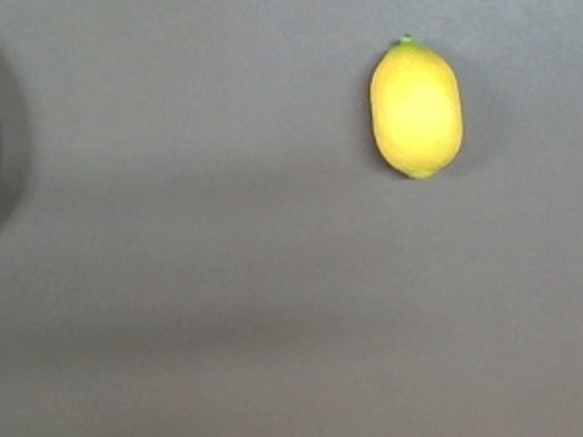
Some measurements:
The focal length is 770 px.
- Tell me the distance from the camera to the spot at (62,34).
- 56.0 cm
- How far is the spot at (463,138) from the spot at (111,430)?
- 35.4 cm
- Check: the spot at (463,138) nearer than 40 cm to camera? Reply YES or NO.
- NO
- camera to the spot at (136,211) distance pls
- 57.7 cm
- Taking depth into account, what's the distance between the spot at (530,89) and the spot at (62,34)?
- 32.4 cm
